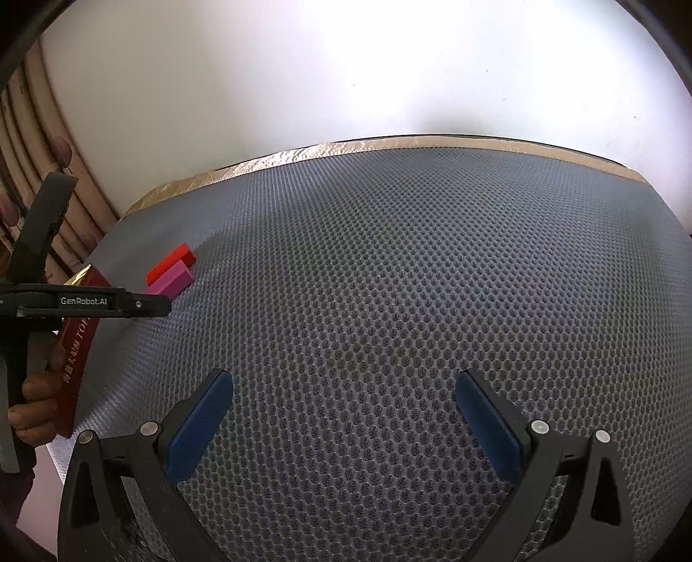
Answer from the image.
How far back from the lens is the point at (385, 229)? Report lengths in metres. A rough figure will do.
0.21 metres
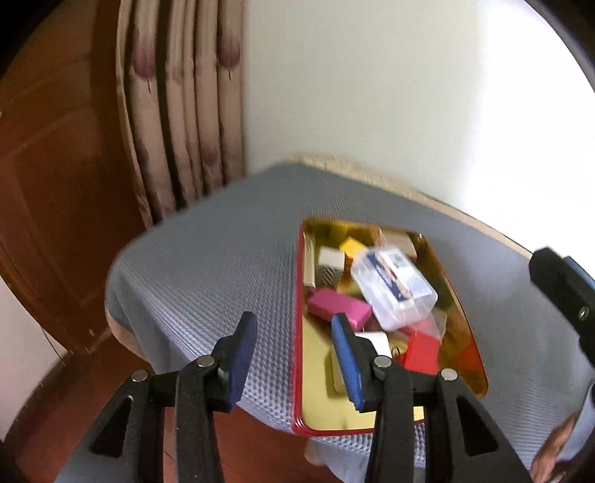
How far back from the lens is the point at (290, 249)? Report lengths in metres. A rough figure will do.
0.31 metres
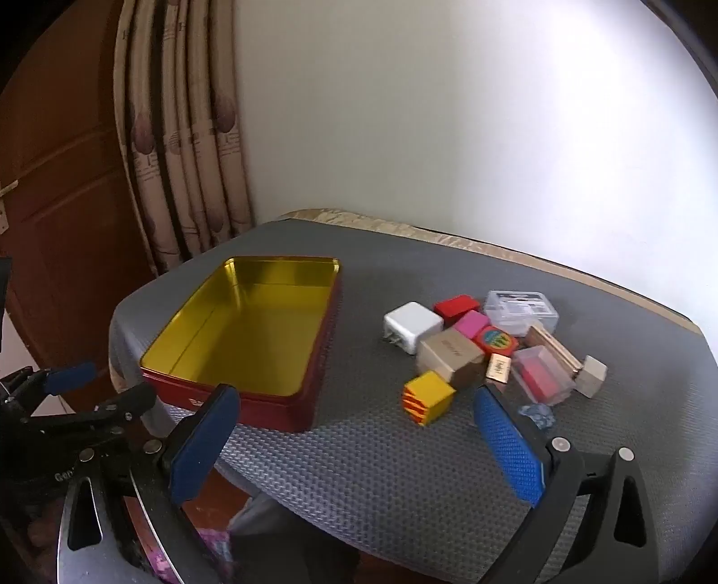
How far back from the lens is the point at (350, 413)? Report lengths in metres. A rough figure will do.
0.22 metres
